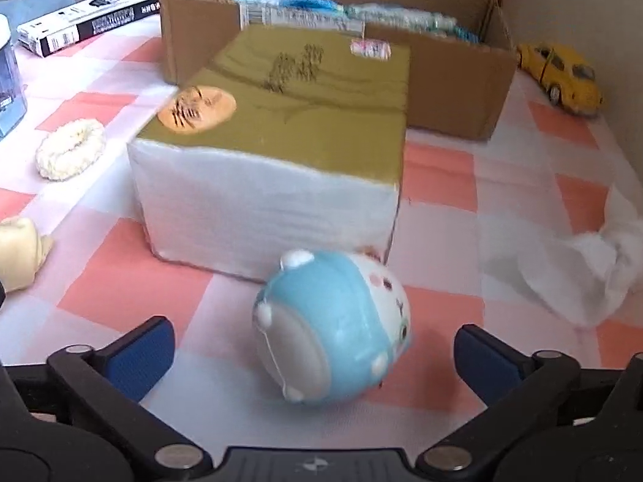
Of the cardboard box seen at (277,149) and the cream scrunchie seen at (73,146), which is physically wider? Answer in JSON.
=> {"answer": "cardboard box"}
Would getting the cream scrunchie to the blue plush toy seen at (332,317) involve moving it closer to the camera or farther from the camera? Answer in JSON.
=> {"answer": "closer"}
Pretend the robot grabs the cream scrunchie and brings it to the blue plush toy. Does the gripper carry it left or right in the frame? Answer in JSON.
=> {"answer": "right"}
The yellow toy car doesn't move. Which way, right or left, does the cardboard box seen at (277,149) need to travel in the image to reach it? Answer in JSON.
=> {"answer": "right"}
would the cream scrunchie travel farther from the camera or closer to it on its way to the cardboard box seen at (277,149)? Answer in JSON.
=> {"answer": "closer"}
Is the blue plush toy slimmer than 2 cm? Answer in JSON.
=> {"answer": false}
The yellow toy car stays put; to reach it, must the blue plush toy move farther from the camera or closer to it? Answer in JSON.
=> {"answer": "farther"}
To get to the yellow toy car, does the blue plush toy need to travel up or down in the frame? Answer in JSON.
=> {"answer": "up"}
